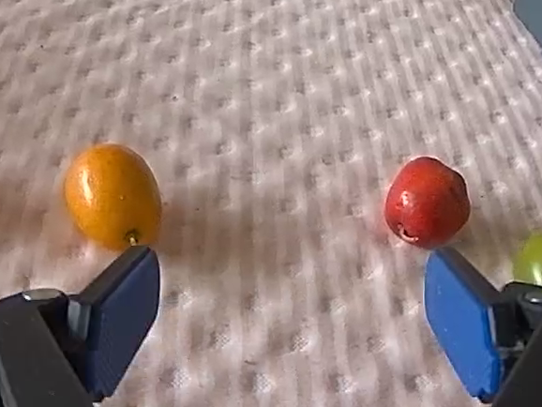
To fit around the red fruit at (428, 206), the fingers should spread 31 millimetres.
